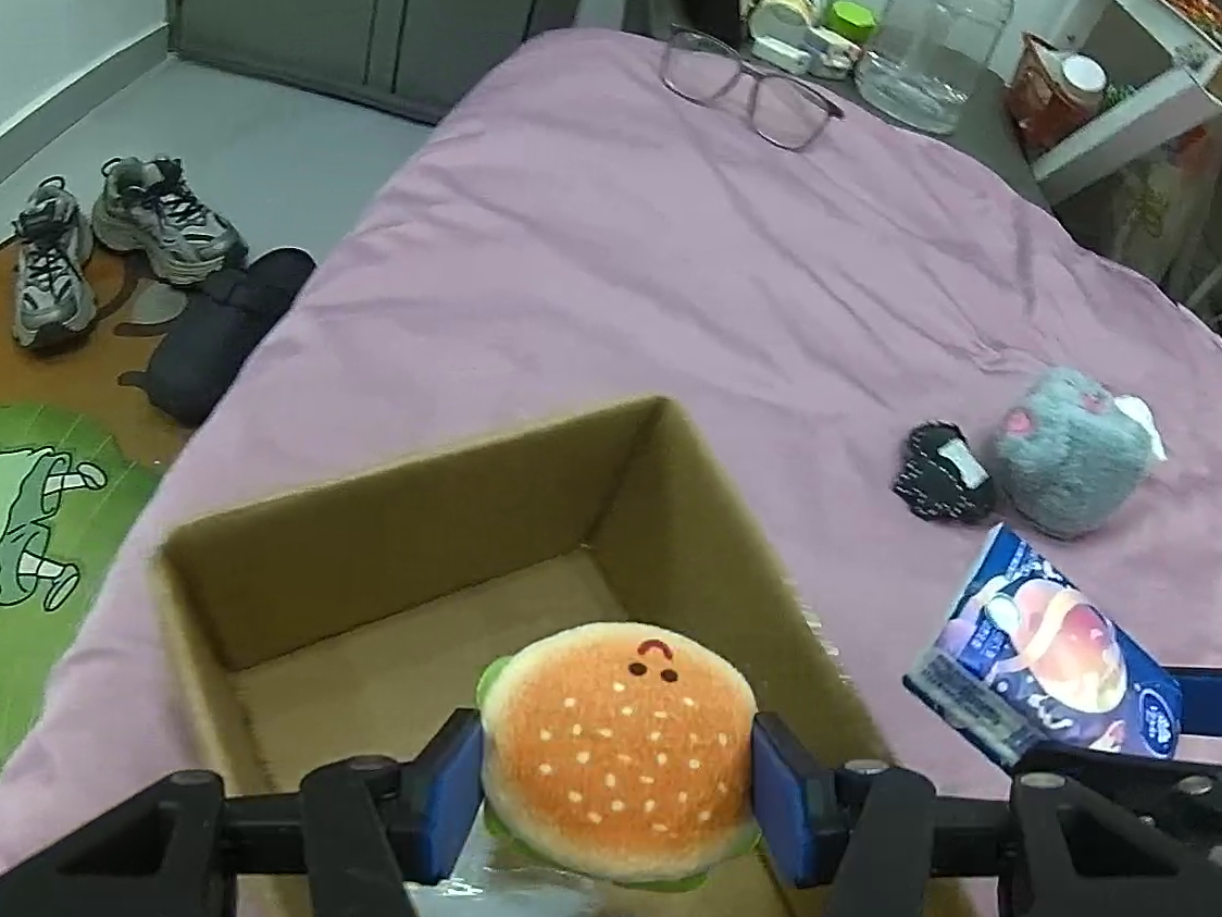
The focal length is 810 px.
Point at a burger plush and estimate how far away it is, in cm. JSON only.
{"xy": [619, 726], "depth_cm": 13.4}
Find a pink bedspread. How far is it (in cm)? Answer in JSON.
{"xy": [588, 235], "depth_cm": 41.3}
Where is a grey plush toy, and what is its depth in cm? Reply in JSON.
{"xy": [1065, 456], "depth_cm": 36.1}
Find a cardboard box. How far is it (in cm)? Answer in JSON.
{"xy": [335, 618], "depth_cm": 25.4}
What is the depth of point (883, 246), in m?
0.480
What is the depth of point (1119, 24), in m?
0.724
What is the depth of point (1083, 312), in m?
0.517
